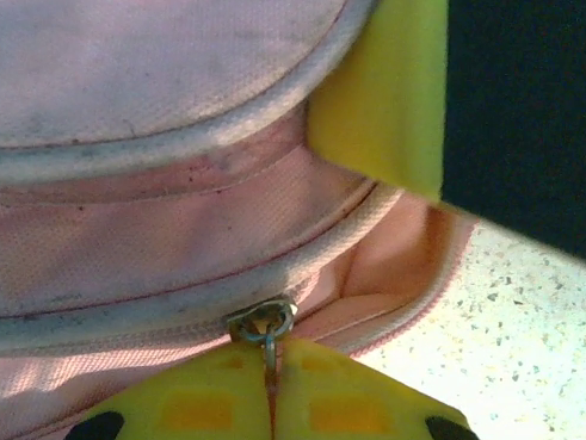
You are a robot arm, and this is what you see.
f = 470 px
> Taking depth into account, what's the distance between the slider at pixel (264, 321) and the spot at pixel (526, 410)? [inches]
6 inches
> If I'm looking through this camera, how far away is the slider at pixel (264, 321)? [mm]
90 millimetres
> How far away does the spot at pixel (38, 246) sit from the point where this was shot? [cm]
8 centimetres
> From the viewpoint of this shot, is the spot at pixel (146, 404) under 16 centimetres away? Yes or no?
yes
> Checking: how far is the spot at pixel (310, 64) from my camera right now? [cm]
8 centimetres
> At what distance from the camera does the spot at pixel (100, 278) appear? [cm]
8 centimetres
